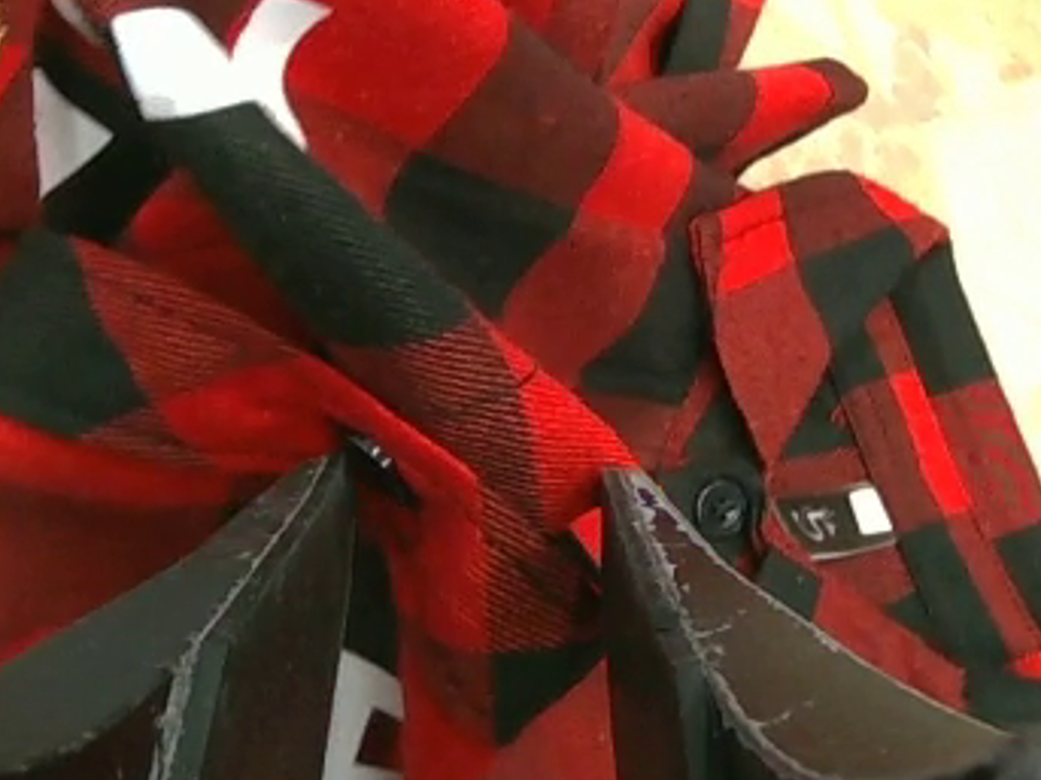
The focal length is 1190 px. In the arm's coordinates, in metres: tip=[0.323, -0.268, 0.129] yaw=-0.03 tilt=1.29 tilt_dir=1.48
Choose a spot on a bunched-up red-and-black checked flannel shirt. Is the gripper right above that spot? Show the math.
Bunched-up red-and-black checked flannel shirt: at (71, 326)
Going straight down, the gripper lands at: (473, 493)
Error right in the image ~ -0.053 m
Error up in the image ~ 0.020 m
Image right, in the arm's axes = (cos(yaw), sin(yaw)) = (cos(-0.03), sin(-0.03)) = (1.000, -0.030)
Image up, in the arm's axes = (-sin(yaw), cos(yaw)) = (0.030, 1.000)
Move = error right * image right + error up * image up = -0.053 * (1.000, -0.030) + 0.020 * (0.030, 1.000) = (-0.052, 0.022) m
New position = tip + move = (0.323, -0.268) + (-0.052, 0.022) = (0.271, -0.246) m
Distance to move = sqrt((-0.052)**2 + 0.022**2) = 0.056 m
Lined up (within 0.02 m)? 0.056 >= 0.02, so no
